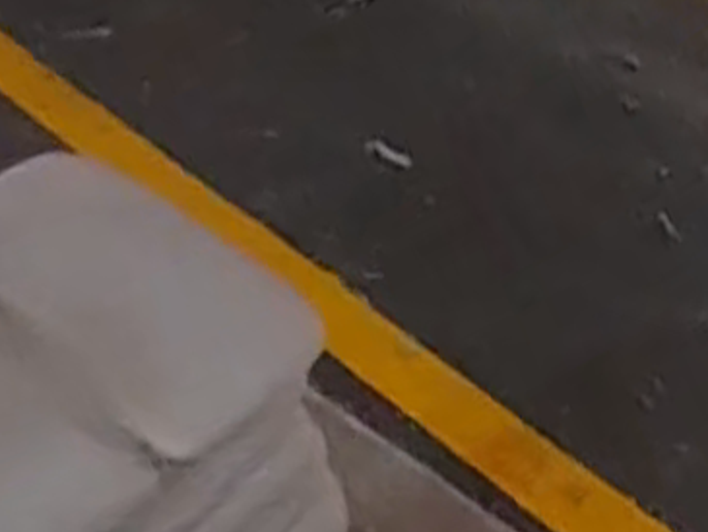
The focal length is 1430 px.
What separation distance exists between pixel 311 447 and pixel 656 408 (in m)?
1.235

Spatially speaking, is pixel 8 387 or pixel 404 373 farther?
pixel 404 373

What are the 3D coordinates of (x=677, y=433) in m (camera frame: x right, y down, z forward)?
(0.551, 0.286, 2.433)

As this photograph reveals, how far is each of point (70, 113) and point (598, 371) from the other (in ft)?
3.650

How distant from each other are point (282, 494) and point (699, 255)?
134.9 centimetres

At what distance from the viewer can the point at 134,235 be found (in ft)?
4.604

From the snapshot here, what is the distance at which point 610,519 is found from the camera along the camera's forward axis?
1825 mm

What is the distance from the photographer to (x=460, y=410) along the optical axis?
6.403ft

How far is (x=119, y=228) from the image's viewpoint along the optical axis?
1410mm

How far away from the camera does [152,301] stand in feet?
4.444

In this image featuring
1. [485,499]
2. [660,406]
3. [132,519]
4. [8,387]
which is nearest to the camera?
[132,519]

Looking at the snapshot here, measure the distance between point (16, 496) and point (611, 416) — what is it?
141.7cm

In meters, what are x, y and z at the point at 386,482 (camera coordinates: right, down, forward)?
(0.043, 0.281, 1.865)

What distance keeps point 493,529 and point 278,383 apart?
0.633m

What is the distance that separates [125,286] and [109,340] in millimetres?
58

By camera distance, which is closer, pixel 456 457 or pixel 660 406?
pixel 456 457

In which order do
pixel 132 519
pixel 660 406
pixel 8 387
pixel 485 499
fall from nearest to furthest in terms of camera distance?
pixel 132 519
pixel 8 387
pixel 485 499
pixel 660 406

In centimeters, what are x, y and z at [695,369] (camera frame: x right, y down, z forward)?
(58.2, 17.7, 243.3)

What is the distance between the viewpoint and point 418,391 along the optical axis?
1.968 metres

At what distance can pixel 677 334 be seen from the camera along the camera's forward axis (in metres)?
2.454

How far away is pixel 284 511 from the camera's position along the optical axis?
1332 millimetres

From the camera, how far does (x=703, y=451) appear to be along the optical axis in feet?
8.032
